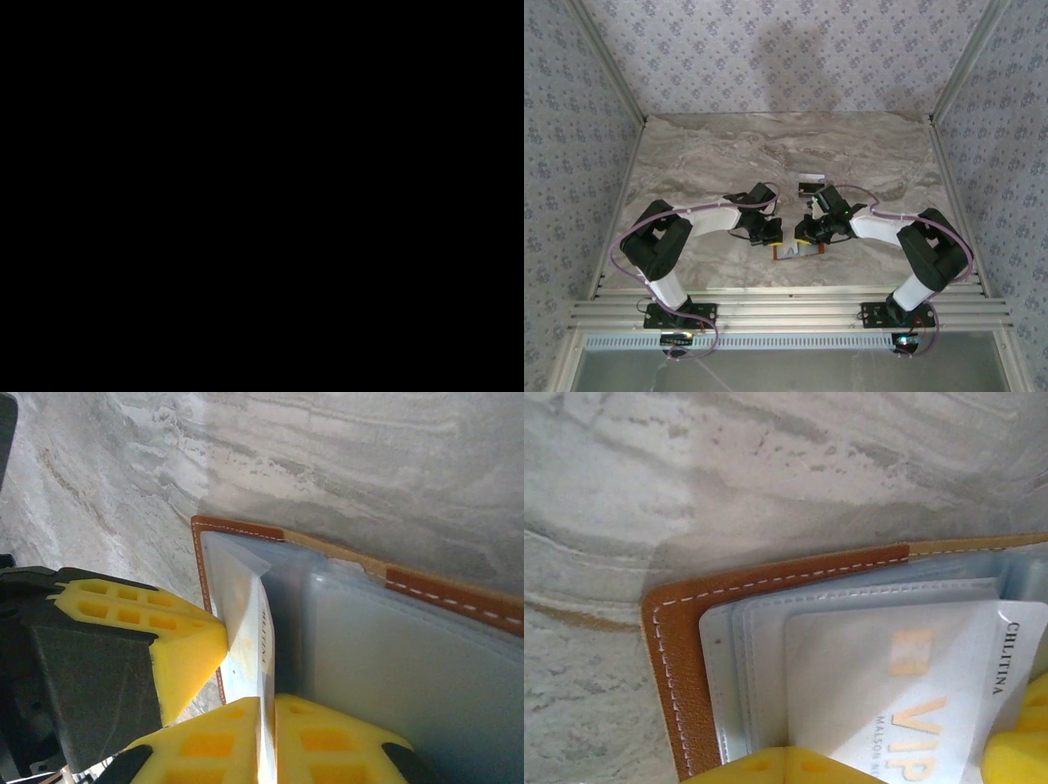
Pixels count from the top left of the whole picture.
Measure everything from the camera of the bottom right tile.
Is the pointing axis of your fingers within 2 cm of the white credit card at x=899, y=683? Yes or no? No
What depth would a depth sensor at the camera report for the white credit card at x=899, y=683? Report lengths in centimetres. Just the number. 8.6
